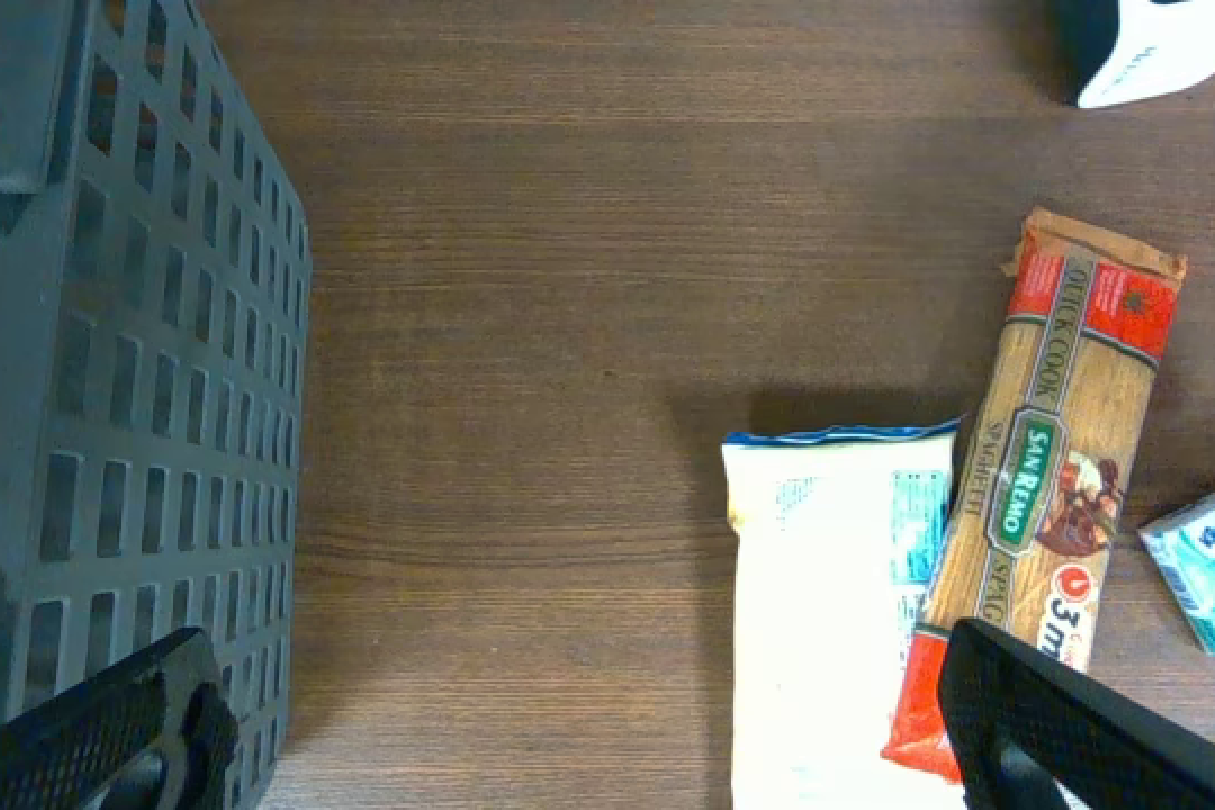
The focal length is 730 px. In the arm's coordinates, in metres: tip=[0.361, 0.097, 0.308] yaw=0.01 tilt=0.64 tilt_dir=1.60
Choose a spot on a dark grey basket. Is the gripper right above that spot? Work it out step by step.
Dark grey basket: at (120, 502)
Going straight down, the gripper lands at: (594, 574)
Error right in the image ≈ -0.141 m
Error up in the image ≈ 0.026 m
Image right, in the arm's axes = (cos(yaw), sin(yaw)) = (cos(0.01), sin(0.01)) = (1.000, 0.010)
Image up, in the arm's axes = (-sin(yaw), cos(yaw)) = (-0.010, 1.000)
Move = error right × image right + error up × image up = -0.141 × (1.000, 0.010) + 0.026 × (-0.010, 1.000) = (-0.141, 0.025) m
Goal = tip + move = (0.361, 0.097) + (-0.141, 0.025) = (0.220, 0.122) m
Distance to move = √((-0.141)² + 0.025²) = 0.143 m
Lined up (within 0.02 m)? 0.143 ≥ 0.02, so no
